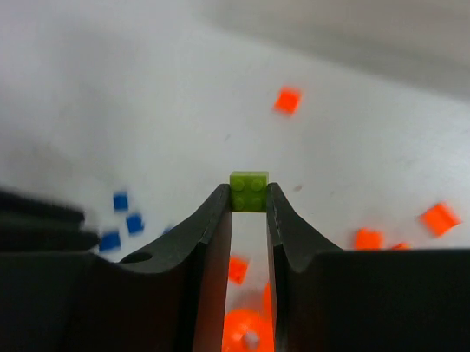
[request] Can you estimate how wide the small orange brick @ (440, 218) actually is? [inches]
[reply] 0.7
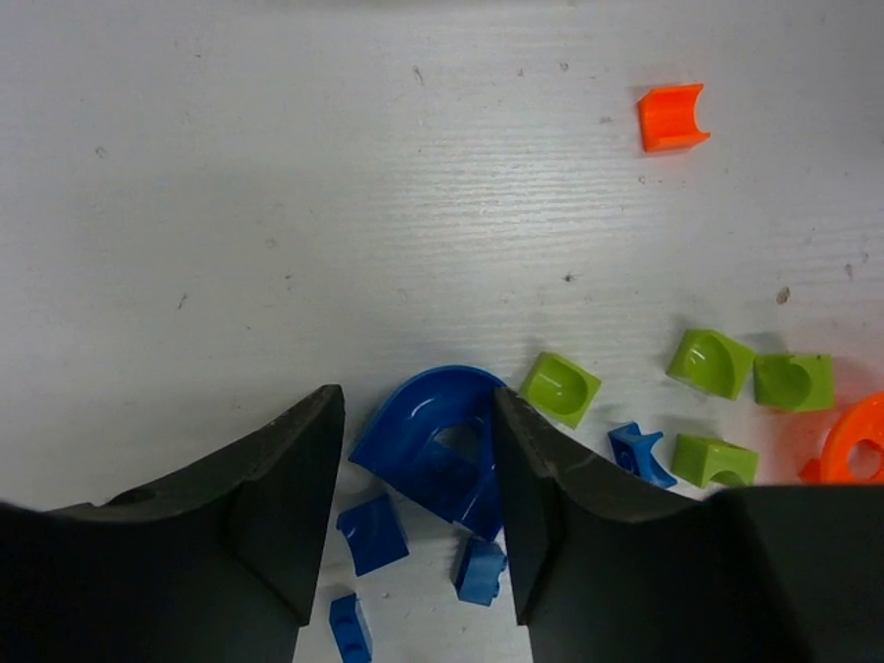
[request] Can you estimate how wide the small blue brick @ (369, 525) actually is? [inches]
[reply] 0.6
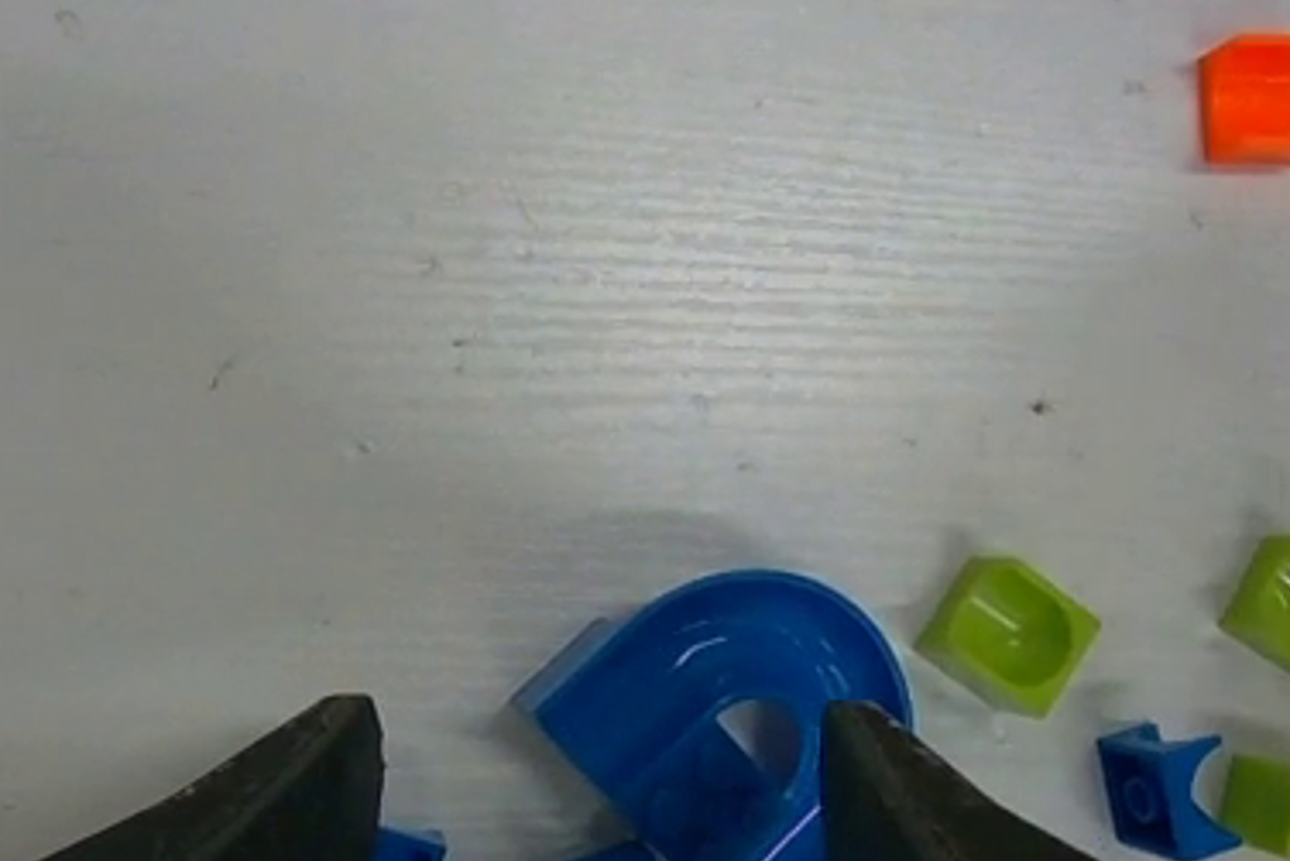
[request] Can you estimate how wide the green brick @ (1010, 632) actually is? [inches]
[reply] 0.7
